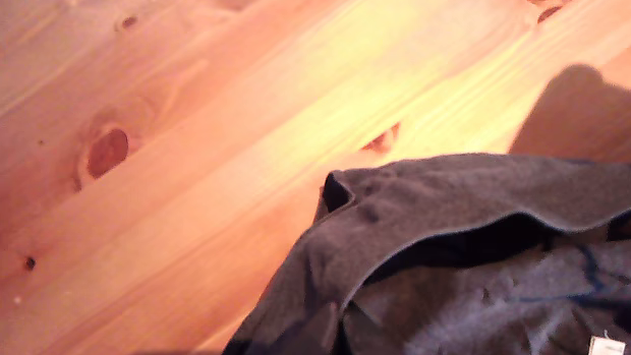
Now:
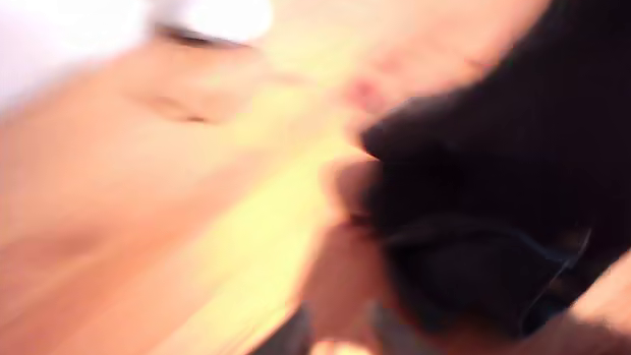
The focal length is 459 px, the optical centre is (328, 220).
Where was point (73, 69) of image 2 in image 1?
out of view
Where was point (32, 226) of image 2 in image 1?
out of view
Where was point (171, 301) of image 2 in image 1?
[311, 71]
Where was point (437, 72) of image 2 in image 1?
out of view
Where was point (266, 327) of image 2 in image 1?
[411, 106]
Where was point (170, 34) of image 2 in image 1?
out of view
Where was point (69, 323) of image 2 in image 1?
[212, 85]
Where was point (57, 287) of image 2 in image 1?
[199, 48]
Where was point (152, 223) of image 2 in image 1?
out of view
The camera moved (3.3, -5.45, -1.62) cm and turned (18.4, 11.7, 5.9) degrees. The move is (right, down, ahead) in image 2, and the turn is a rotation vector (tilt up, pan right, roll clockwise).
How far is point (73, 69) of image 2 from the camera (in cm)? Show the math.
Same point in image 1: out of view, so can't triangulate
Estimated depth ≈ 45.6 cm
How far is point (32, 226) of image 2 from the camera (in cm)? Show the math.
Same point in image 1: out of view, so can't triangulate
Estimated depth ≈ 38.2 cm
